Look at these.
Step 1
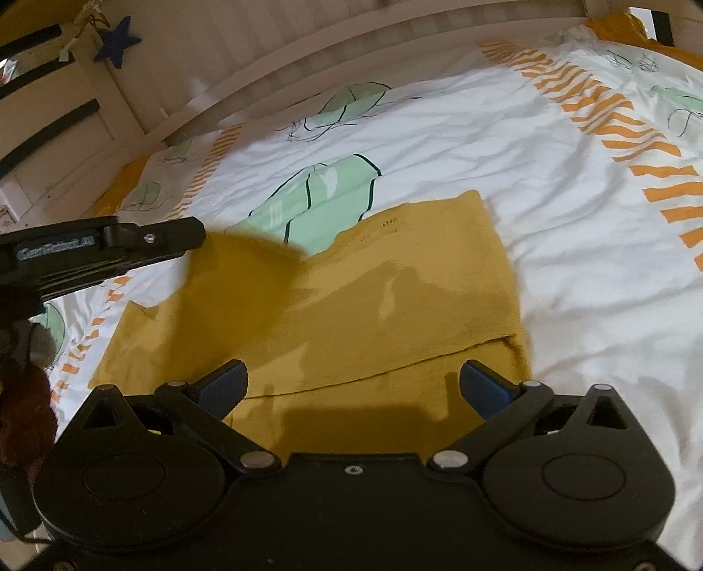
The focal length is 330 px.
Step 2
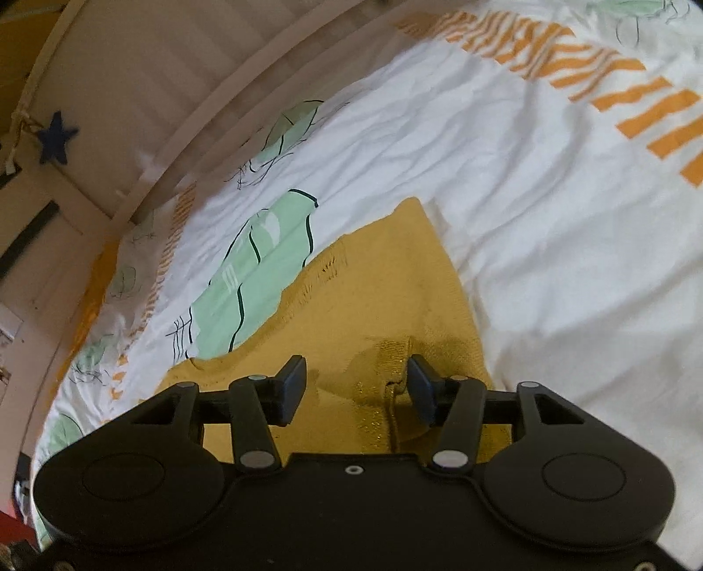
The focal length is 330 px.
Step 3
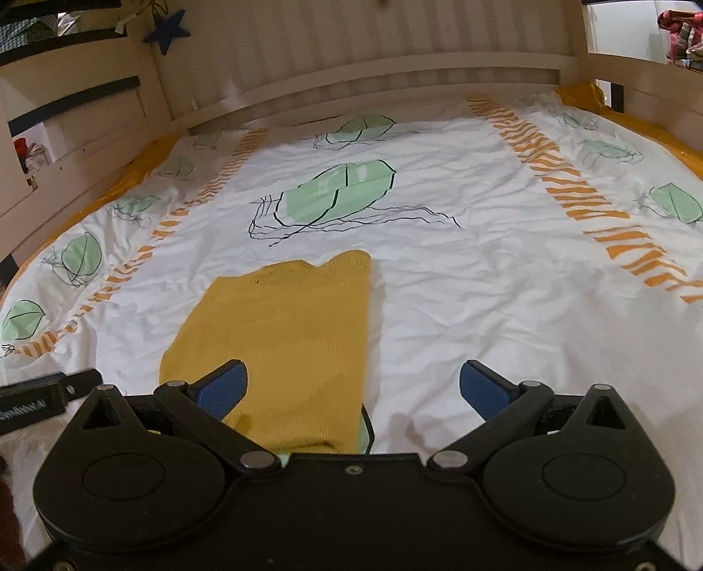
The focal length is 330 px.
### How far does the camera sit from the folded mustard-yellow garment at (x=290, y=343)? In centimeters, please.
25.6

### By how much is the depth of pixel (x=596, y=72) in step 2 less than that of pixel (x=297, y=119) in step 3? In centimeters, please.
100.1

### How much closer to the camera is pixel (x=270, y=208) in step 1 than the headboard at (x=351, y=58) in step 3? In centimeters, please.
62.5

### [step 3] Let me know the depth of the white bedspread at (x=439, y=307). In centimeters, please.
27.7

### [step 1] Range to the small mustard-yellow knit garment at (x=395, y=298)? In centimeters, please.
20.5

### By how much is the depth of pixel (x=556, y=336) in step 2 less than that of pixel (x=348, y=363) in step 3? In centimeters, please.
12.0

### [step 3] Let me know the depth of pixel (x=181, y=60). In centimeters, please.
103.1

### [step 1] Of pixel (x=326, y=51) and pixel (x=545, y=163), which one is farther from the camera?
pixel (x=326, y=51)

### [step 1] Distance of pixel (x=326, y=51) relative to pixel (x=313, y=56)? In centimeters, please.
4.4

